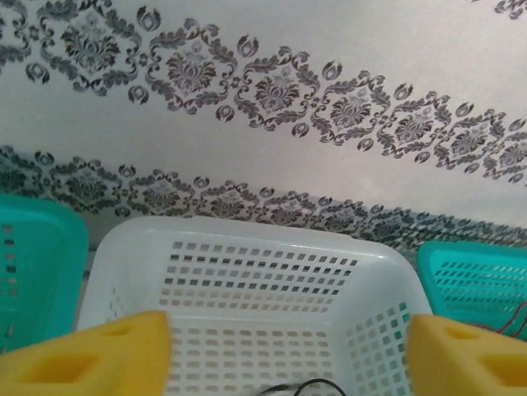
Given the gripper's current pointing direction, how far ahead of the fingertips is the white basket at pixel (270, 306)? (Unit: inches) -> 8.4 in
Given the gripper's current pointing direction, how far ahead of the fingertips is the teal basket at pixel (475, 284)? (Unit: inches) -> 11.1 in
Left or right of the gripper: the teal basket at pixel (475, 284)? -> Right
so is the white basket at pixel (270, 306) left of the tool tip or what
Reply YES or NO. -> YES
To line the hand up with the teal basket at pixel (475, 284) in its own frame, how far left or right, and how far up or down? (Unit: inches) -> Right by 8.4 in / down by 8.5 in
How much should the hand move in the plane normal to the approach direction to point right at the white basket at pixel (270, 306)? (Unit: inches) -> Left by 0.6 in / down by 7.4 in
